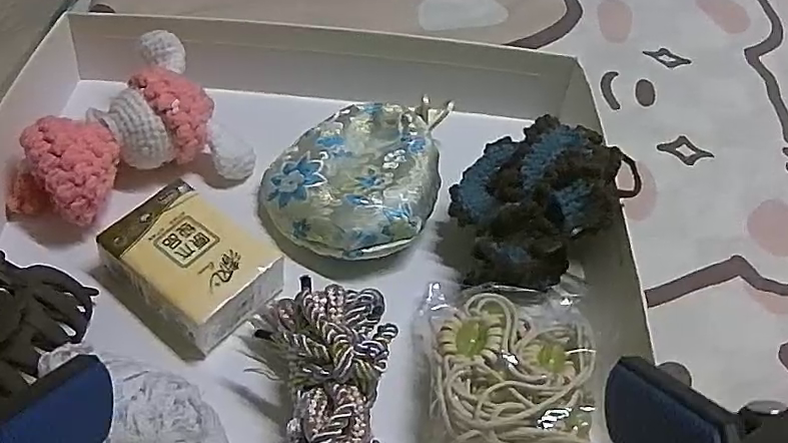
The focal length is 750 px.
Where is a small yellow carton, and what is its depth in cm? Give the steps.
Pixel: (190, 264)
Opposite edges: (149, 308), (229, 219)
Size in the image = √((229 − 149)² + (308 − 219)²) = 120 px
True size ≈ 5.4 cm
Depth = focal length × true size / size in the image = 750 × 5.4 / 120 = 33.8 cm
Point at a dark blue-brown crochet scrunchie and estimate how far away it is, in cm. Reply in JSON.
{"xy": [536, 203], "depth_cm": 31.9}
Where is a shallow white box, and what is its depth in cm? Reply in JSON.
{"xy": [320, 50], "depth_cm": 42.5}
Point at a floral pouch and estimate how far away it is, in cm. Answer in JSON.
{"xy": [350, 183], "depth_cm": 35.6}
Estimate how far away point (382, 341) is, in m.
0.304
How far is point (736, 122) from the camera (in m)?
0.444
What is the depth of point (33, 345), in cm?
27.8
